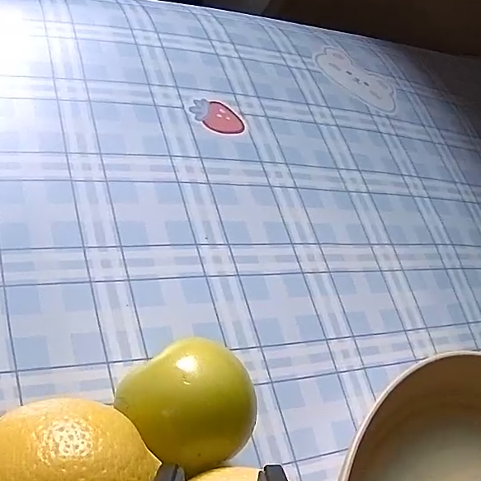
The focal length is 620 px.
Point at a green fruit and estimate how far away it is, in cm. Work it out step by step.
Location: (186, 407)
Opposite edges: (155, 355), (234, 456)
Size in the image = sqrt((234 - 155)**2 + (456 - 355)**2) = 128 px
Physical size ~ 4.1 cm
Depth = focal length * physical size / size in the image = 620 * 4.1 / 128 = 19.9 cm
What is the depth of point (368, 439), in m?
0.23
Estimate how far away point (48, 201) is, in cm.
23.8
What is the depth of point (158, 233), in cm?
25.4
